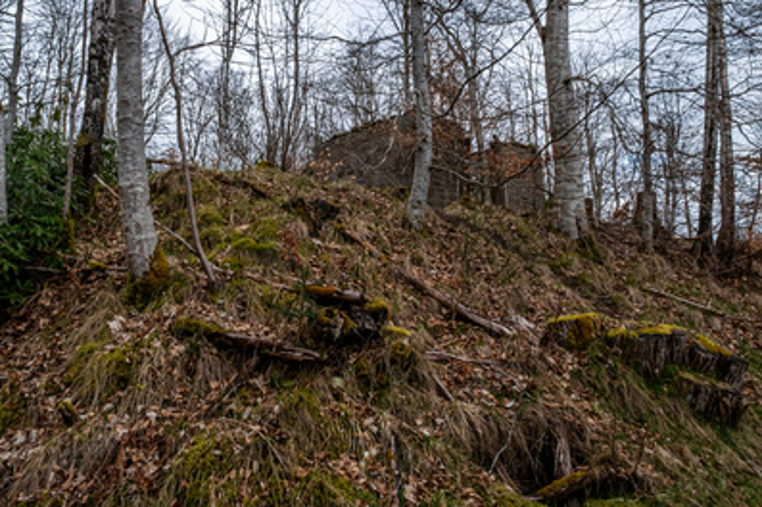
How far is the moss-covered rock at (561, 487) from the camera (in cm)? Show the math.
Endpoints: (533, 495), (595, 481)
Actual size ~ 41.5 cm
Size in pixels = sqrt((595 - 533)**2 + (495 - 481)**2) = 64 px
Focal length ~ 410 px
Depth = focal length * actual size / size in pixels = 410 * 41.5 / 64 = 265.9 cm
